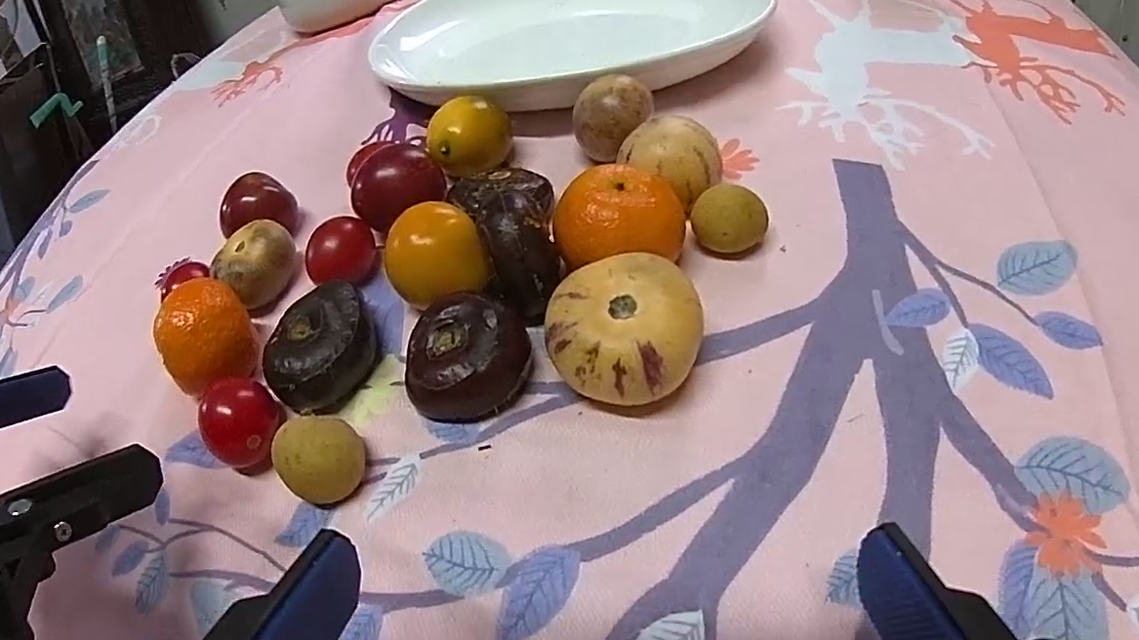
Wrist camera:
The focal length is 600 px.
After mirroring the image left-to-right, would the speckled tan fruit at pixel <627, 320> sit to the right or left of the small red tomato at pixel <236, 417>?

left

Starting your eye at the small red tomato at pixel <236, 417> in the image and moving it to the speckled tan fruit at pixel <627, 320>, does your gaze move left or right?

right

